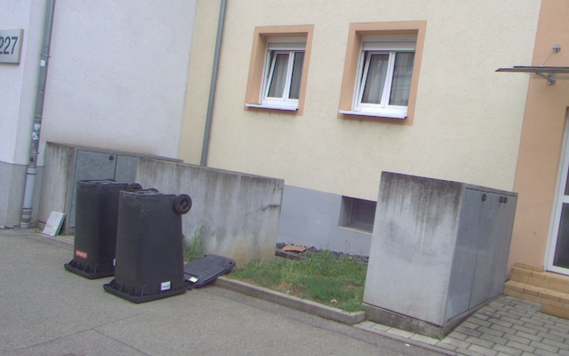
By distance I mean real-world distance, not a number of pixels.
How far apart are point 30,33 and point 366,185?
5606 millimetres

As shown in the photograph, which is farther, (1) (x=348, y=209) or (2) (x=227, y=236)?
(1) (x=348, y=209)

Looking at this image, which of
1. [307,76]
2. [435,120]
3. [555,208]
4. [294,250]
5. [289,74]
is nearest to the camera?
[555,208]

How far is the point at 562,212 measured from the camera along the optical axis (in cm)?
595

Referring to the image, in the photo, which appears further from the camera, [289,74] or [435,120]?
[289,74]

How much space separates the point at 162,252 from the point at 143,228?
0.30m

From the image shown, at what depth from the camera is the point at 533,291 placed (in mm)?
5613

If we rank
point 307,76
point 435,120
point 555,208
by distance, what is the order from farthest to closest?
point 307,76, point 435,120, point 555,208

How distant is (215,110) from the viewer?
990 centimetres

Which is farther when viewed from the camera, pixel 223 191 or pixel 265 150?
pixel 265 150

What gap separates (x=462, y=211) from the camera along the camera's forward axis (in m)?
4.11

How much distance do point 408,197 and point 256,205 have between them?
8.03 ft

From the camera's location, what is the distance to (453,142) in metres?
6.81

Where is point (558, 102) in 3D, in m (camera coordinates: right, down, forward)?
(3.51, -0.95, 5.94)

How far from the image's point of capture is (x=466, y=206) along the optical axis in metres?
4.18

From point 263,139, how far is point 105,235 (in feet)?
13.0

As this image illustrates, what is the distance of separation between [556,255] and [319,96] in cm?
442

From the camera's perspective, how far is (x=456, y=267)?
413 centimetres

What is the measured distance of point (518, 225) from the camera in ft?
20.2

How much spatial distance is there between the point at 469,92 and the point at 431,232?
320cm

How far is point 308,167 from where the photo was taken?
8.42 metres

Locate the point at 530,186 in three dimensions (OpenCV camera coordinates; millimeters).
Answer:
(3243, 100, 6118)

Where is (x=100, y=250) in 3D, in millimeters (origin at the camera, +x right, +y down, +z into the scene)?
(-1978, 767, 5671)
